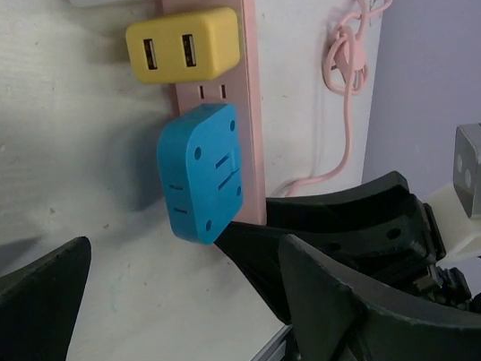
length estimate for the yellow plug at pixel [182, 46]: 50 millimeters
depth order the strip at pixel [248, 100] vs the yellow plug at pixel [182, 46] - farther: The strip
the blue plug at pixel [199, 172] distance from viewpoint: 167 millimeters
